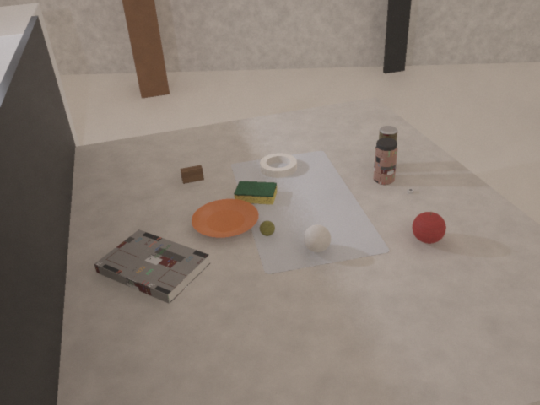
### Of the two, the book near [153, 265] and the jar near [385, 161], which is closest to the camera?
The book.

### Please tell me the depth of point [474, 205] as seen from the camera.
1.38 m.

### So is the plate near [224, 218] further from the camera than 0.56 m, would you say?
Yes.

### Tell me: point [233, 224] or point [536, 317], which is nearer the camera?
Point [536, 317].

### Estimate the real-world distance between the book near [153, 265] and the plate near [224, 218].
0.26 m.

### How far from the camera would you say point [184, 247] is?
1.25 m.

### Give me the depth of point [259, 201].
1.43 m.

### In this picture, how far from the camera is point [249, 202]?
1.42 m.

